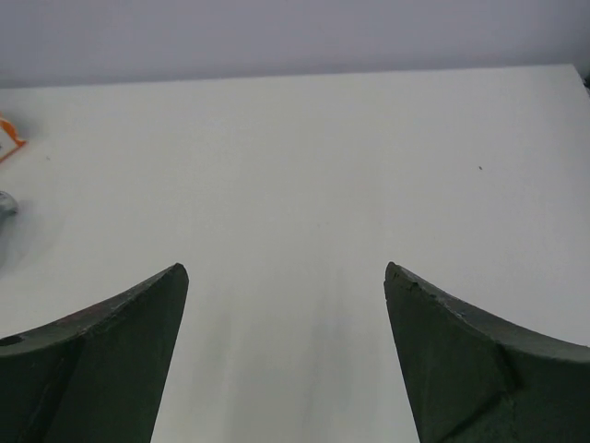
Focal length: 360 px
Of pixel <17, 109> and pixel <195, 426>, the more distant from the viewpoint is pixel <17, 109>.
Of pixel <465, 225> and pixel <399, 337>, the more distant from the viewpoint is pixel <465, 225>.
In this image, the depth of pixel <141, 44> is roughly 20 inches.
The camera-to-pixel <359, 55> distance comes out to 19 inches.
